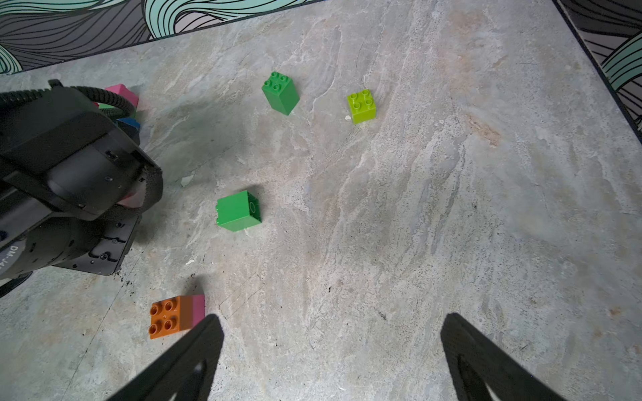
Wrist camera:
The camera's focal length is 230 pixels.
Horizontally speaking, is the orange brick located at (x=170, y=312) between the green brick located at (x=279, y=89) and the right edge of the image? no
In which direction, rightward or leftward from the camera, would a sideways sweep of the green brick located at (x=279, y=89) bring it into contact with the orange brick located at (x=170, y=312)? leftward
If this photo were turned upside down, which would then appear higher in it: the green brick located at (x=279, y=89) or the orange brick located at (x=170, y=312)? the orange brick
